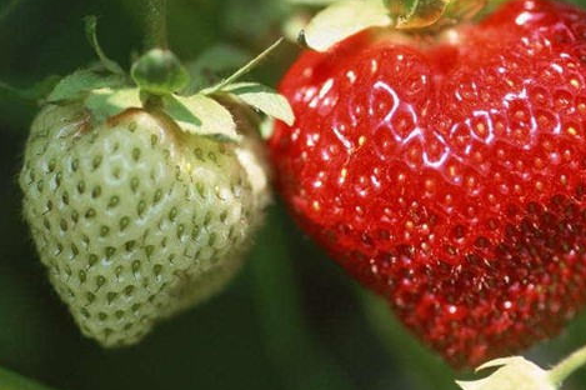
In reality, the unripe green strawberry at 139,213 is 1.1 inches wide.
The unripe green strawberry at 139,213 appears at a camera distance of 10.1 inches.
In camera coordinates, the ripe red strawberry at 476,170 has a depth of 10.1 inches.
